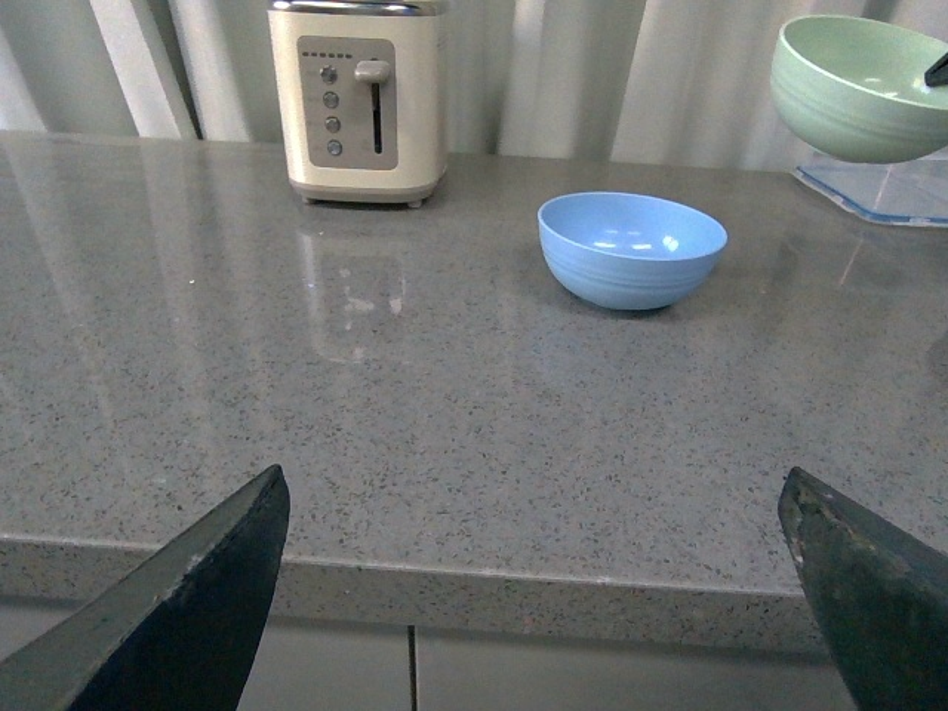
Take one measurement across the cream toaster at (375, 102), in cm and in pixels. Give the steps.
Actual span ≈ 15.2 cm
Edge pixels: (279, 102), (445, 102)
Apparent span = 445 - 279 = 166 px
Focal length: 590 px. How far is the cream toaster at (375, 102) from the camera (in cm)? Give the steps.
Distance = focal length · actual span / apparent span = 590 · 15.2 / 166 = 54.0 cm
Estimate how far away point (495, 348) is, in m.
0.377
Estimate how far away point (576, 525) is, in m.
0.256
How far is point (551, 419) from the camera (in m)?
0.317
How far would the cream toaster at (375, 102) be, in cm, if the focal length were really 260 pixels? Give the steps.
Distance = focal length · actual span / apparent span = 260 · 15.2 / 166 = 23.8 cm
